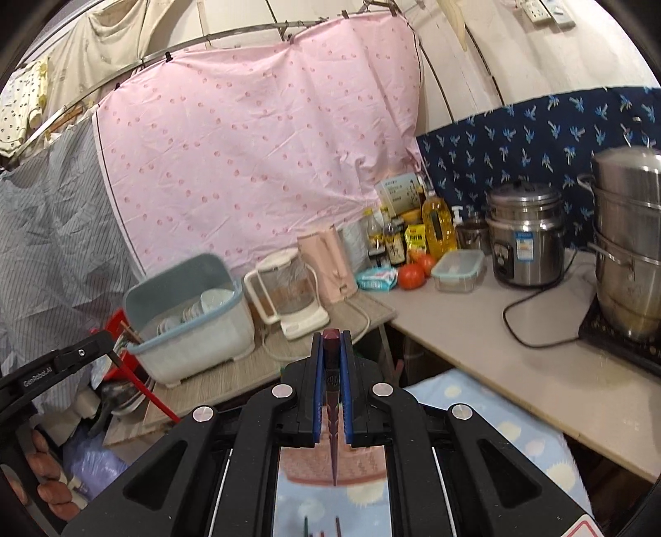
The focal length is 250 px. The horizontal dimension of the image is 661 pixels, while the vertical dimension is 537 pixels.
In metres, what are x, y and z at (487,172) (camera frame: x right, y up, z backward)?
(0.598, 0.409, -0.799)

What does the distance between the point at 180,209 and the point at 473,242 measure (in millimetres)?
1051

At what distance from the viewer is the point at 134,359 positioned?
2.180ft

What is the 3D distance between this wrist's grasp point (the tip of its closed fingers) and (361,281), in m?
0.81

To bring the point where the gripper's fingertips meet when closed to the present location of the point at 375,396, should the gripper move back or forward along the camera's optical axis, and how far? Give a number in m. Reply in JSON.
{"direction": "back", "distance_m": 0.058}

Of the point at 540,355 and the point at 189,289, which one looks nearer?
the point at 540,355

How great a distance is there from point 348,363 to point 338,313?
69.1 centimetres

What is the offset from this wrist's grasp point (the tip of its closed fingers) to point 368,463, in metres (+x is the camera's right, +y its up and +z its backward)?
(0.052, -0.238, -0.174)

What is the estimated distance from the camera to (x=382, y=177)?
3.549ft

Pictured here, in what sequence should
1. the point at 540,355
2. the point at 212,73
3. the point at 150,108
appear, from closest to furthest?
the point at 540,355, the point at 150,108, the point at 212,73

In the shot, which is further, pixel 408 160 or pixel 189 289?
pixel 408 160

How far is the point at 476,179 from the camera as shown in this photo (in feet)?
2.87

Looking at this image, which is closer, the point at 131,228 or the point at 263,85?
the point at 131,228

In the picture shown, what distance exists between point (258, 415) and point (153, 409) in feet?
2.55

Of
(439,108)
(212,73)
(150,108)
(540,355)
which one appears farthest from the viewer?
(439,108)

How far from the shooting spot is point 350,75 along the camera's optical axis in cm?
82.3

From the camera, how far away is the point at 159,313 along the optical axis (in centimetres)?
76.2

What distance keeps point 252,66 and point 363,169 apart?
65.7 centimetres

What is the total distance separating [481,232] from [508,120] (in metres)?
0.43

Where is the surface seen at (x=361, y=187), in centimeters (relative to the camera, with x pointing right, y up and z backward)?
(12.4, 39.1, -105.5)

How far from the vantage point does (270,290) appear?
74.4 cm

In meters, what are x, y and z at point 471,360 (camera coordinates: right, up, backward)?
(0.285, -0.171, -0.453)

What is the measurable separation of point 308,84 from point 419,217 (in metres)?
0.74

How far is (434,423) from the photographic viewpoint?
6.2cm

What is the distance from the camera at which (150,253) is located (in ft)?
2.44

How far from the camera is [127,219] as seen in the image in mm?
677

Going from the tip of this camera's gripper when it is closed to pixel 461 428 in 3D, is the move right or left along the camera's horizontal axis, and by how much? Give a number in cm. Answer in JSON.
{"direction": "right", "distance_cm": 3.3}
